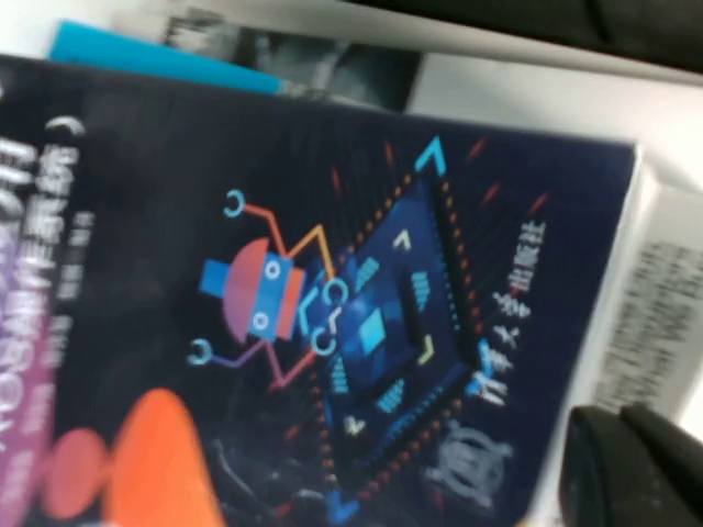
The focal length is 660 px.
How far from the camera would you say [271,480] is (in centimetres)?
15.9

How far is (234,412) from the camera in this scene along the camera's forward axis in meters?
0.165

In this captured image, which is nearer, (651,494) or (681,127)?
(651,494)

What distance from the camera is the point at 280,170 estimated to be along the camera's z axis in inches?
6.37

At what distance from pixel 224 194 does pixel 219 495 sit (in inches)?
2.98

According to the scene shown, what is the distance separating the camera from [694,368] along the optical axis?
0.434 feet

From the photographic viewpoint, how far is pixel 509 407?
131mm

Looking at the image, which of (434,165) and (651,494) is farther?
(434,165)

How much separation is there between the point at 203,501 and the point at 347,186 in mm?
88

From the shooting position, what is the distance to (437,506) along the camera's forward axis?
0.451 feet

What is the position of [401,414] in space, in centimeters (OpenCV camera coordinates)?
(1.1, 2.9, 14.2)

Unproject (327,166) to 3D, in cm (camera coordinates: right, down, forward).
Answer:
(-0.5, -2.6, 15.5)

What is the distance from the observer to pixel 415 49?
7.95 inches

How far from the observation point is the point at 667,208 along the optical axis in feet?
0.451

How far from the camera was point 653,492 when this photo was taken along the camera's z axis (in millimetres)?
87

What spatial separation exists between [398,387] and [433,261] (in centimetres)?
2.8

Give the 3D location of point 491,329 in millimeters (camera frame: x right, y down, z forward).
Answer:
(29, 10, 134)

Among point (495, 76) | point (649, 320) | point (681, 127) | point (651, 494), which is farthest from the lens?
point (495, 76)

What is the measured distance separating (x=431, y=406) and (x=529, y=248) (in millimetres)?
38

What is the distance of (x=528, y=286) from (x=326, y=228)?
0.049 metres

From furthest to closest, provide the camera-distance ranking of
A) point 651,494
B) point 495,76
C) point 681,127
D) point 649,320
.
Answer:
point 495,76 > point 681,127 > point 649,320 > point 651,494

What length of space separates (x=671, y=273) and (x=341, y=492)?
0.084 m

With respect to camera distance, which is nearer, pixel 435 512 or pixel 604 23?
pixel 435 512
